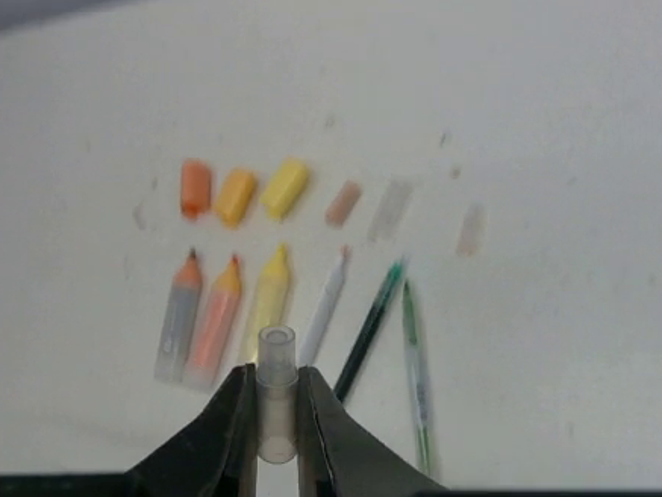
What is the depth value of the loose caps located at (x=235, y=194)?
around 17.7 inches
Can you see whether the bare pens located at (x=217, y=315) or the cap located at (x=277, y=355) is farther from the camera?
the bare pens
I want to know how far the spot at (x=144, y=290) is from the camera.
around 18.7 inches
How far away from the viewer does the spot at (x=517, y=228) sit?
around 14.9 inches
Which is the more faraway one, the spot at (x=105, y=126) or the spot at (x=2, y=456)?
the spot at (x=105, y=126)
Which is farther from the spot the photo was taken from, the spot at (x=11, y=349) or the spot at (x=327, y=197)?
the spot at (x=11, y=349)
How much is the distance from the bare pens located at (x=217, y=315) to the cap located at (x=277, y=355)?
around 11.8 inches
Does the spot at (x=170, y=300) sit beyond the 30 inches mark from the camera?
no
